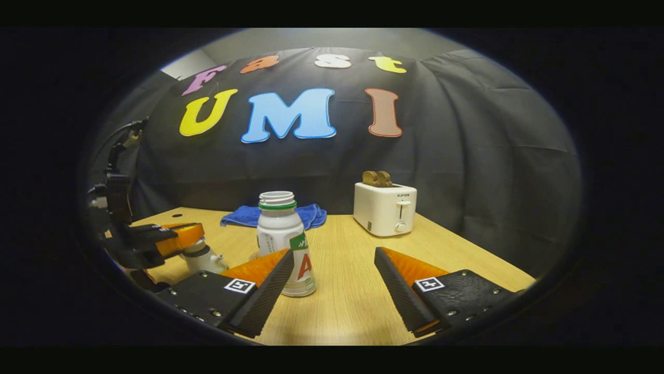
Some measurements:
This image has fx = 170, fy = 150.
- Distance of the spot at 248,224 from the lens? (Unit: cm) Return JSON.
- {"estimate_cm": 53.3}
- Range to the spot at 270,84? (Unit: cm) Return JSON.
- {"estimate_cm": 55.1}
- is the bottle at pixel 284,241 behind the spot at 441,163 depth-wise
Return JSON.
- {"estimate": false}
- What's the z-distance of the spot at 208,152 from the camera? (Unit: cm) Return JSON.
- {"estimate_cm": 62.8}
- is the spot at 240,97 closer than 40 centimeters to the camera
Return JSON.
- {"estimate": false}
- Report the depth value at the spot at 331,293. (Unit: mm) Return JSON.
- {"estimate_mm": 236}
